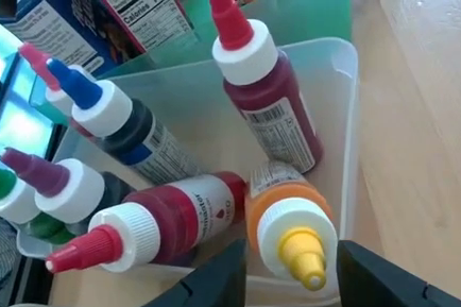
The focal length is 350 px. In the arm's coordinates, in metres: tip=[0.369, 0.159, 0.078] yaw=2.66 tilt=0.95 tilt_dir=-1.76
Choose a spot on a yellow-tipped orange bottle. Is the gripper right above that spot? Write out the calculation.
Yellow-tipped orange bottle: at (290, 229)
Spot straight below the gripper: (290, 254)
Error right in the image ~ 0.000 m
Error up in the image ~ 0.008 m
Image right, in the arm's axes = (cos(yaw), sin(yaw)) = (cos(2.66), sin(2.66)) = (-0.886, 0.463)
Image up, in the arm's axes = (-sin(yaw), cos(yaw)) = (-0.463, -0.886)
Move = error right * image right + error up * image up = 0.000 * (-0.886, 0.463) + 0.008 * (-0.463, -0.886) = (-0.004, -0.007) m
Goal = tip + move = (0.369, 0.159) + (-0.004, -0.007) = (0.365, 0.152) m
Length of the move = sqrt((-0.004)**2 + (-0.007)**2) = 0.008 m
Lined up (within 0.02 m)? 0.008 < 0.02, so yes
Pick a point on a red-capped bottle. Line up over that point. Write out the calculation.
Red-capped bottle: at (155, 222)
Spot straight below the gripper: (290, 254)
Error right in the image ~ -0.060 m
Error up in the image ~ 0.024 m
Image right, in the arm's axes = (cos(yaw), sin(yaw)) = (cos(2.66), sin(2.66)) = (-0.886, 0.463)
Image up, in the arm's axes = (-sin(yaw), cos(yaw)) = (-0.463, -0.886)
Move = error right * image right + error up * image up = -0.060 * (-0.886, 0.463) + 0.024 * (-0.463, -0.886) = (0.042, -0.049) m
Goal = tip + move = (0.369, 0.159) + (0.042, -0.049) = (0.411, 0.110) m
Length of the move = sqrt(0.042**2 + (-0.049)**2) = 0.065 m
Already lined up (within 0.02 m)? 0.065 >= 0.02, so no
